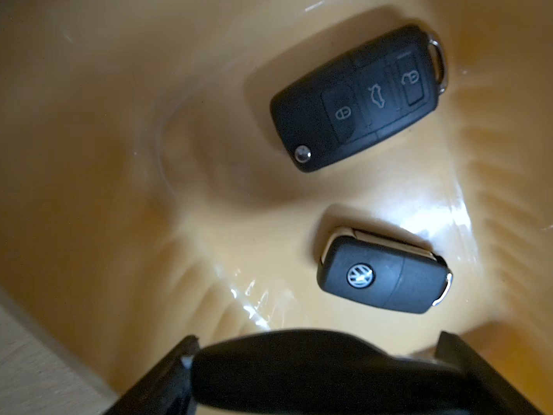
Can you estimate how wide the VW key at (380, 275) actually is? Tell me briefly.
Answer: 33 mm or so.
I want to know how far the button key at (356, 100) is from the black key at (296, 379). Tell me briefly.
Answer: 85 mm
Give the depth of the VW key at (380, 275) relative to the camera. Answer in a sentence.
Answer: The camera is 127 mm from the VW key at (380, 275).
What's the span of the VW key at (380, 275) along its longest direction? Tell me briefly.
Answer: Best guess, 65 mm.
